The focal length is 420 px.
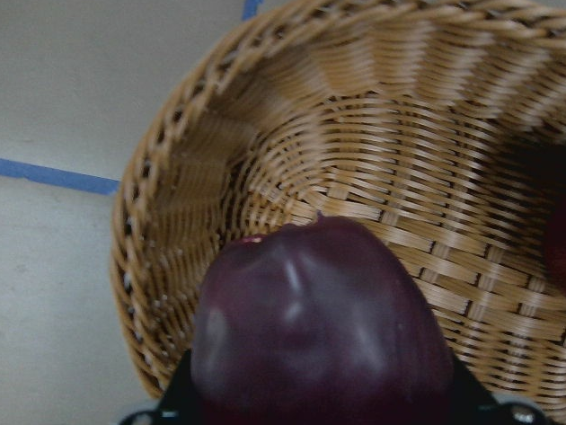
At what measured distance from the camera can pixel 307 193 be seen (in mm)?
231

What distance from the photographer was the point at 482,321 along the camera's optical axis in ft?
0.778

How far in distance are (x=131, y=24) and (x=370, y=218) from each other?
17.1 centimetres

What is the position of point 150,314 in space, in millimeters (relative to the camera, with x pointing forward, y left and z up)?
(191, 60, -47)

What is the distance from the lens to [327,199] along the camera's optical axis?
0.754ft

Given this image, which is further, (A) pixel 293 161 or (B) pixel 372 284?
(A) pixel 293 161

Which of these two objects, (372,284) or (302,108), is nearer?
(372,284)

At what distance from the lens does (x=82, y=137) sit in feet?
0.793

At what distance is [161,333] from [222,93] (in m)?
0.112

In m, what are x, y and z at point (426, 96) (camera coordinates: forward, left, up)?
(0.218, -0.075, 0.061)

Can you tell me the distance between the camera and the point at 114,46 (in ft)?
0.768

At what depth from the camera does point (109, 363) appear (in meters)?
0.262

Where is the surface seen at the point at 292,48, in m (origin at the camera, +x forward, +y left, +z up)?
(0.171, -0.004, 0.067)

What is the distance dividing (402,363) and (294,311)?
0.119ft

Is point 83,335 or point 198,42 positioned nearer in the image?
point 198,42

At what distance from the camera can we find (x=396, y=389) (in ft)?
0.405

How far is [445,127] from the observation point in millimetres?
226

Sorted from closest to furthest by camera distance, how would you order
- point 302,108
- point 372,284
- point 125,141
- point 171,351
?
point 372,284 < point 171,351 < point 302,108 < point 125,141

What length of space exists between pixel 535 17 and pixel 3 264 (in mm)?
304

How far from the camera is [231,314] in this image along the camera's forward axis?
13.9 centimetres

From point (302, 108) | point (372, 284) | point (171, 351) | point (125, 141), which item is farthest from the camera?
point (125, 141)

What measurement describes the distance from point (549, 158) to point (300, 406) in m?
0.191

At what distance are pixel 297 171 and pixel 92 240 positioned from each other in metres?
0.130
